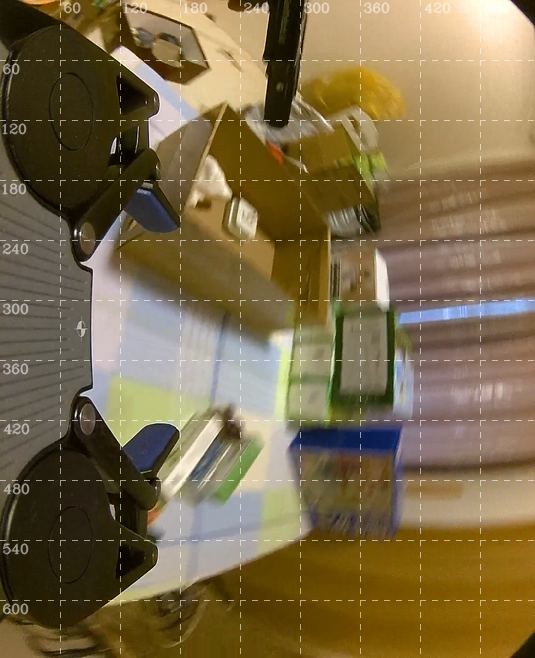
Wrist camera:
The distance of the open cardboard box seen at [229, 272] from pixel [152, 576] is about 43 centimetres.
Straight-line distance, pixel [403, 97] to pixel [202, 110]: 127 centimetres.
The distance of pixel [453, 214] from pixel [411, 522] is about 169 centimetres.
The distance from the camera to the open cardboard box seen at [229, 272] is 36 centimetres.
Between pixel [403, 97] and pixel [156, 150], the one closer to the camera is pixel [156, 150].
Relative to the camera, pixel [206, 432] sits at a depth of 39 centimetres.
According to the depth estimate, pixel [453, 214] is 147 centimetres from the camera.
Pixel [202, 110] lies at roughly 90 centimetres from the camera.
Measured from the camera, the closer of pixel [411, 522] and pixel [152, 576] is pixel [152, 576].
